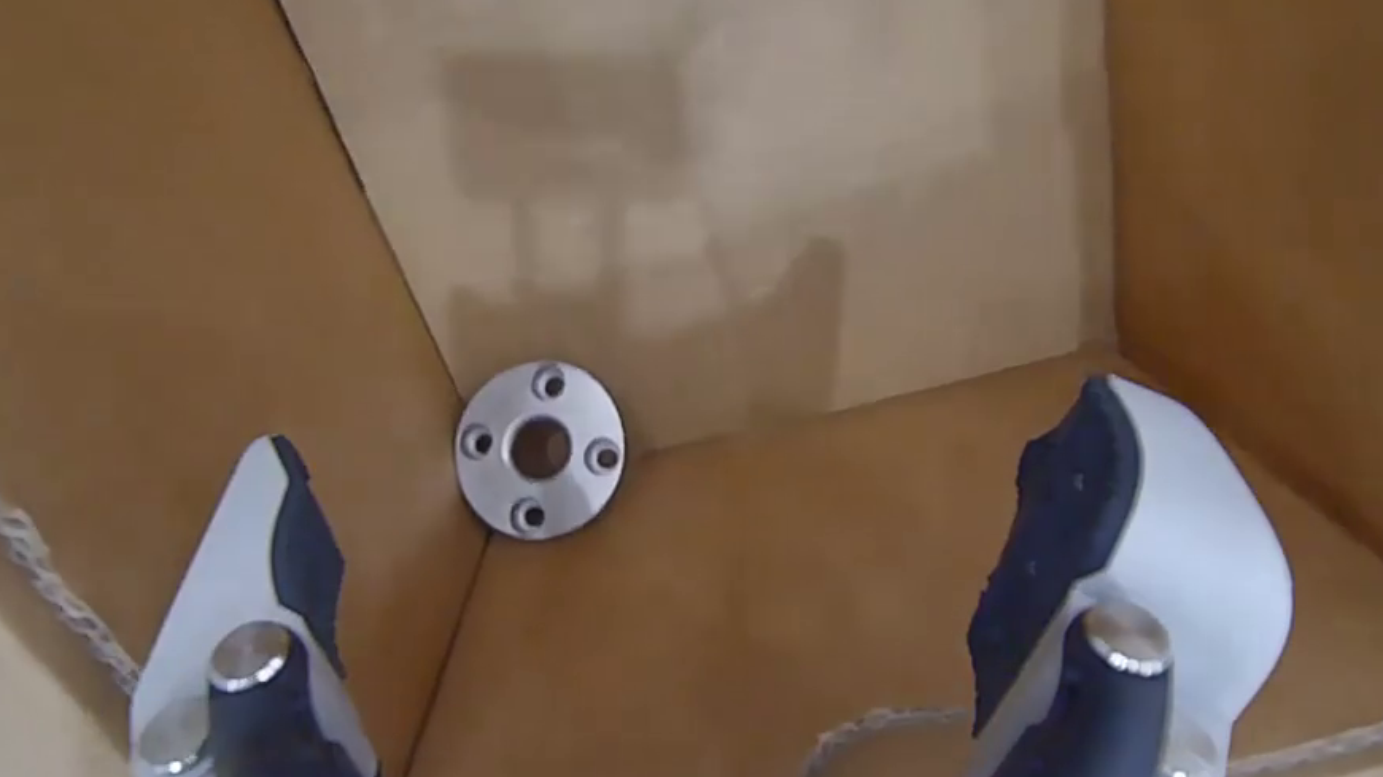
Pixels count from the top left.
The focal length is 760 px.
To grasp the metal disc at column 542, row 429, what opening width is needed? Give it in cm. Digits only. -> 5.5
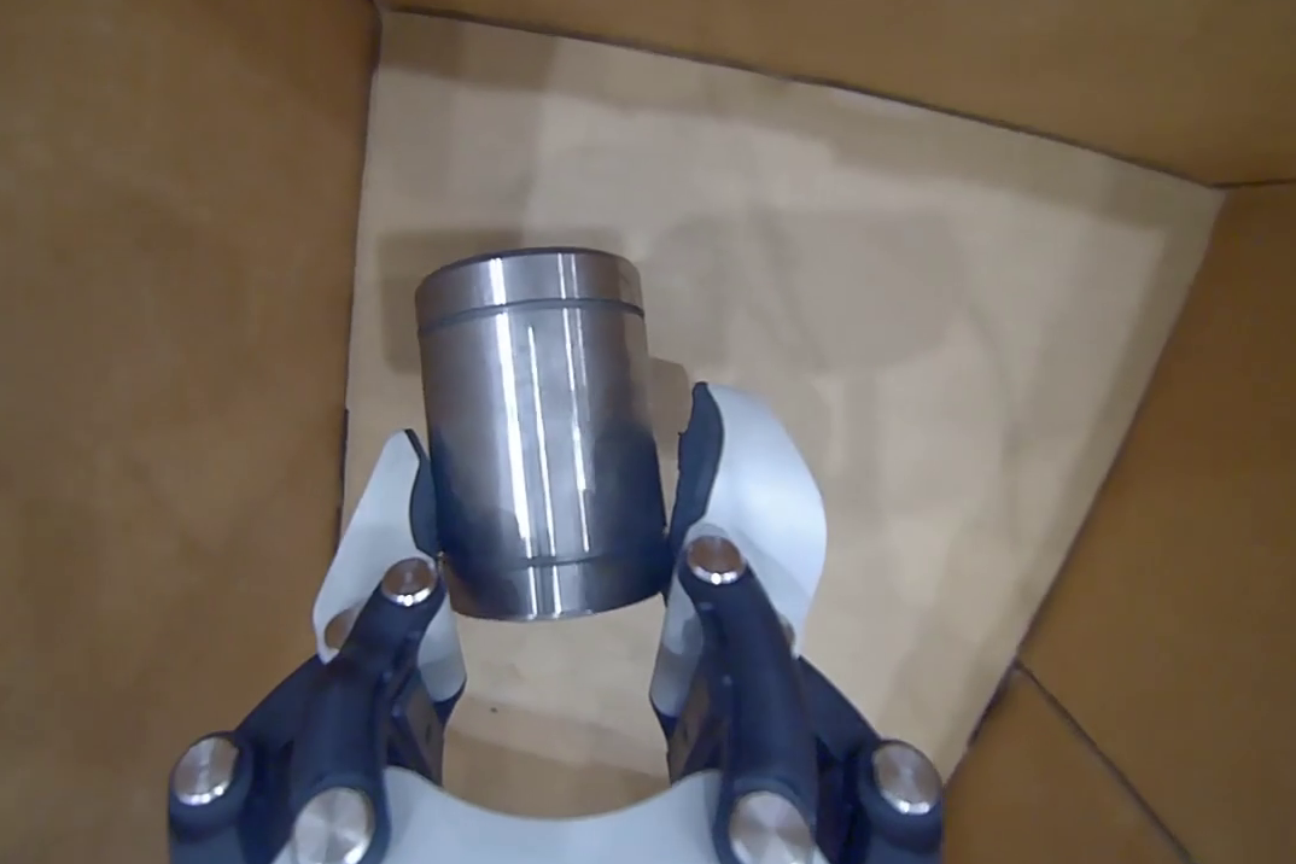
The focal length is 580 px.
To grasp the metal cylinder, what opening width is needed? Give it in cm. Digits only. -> 4.3
